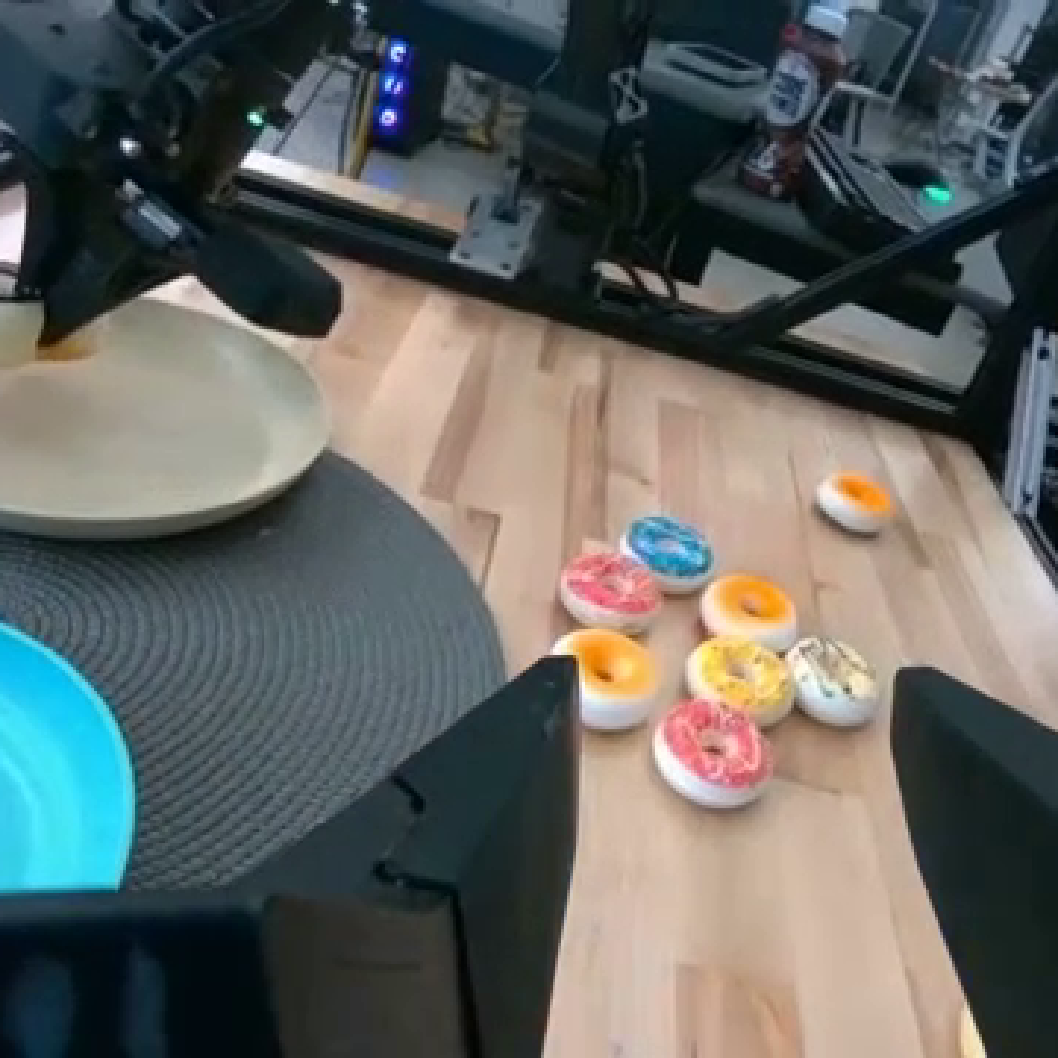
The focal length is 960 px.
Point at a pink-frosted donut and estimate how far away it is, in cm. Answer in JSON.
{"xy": [606, 586], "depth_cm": 43.3}
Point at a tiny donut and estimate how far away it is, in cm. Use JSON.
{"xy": [709, 745], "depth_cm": 36.9}
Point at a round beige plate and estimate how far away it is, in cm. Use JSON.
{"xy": [116, 445], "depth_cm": 42.4}
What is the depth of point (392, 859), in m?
0.06
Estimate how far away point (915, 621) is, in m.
0.51
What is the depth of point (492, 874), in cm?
6.4
